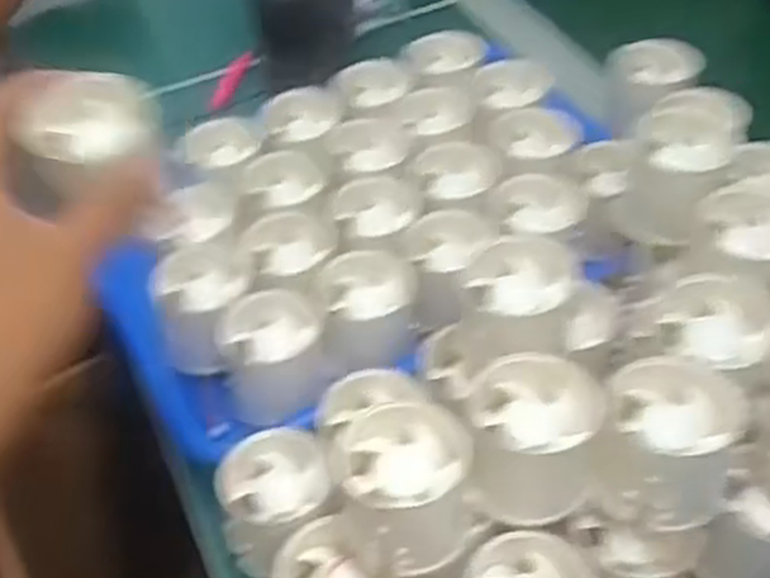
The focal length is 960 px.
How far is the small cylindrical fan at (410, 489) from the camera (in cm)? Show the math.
Opposite edges: (403, 401), (405, 576)
True span ≈ 7.4 cm
Span in pixels = √((405 - 403)² + (576 - 401)²) = 175 px
Distance from the camera = focal length × true span / span in pixels = 960 × 7.4 / 175 = 40.6 cm
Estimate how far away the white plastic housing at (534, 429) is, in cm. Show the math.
Opposite edges: (533, 352), (533, 527)
True span ≈ 7.5 cm
Span in pixels = 527 - 352 = 175 px
Distance from the camera = focal length × true span / span in pixels = 960 × 7.5 / 175 = 41.1 cm
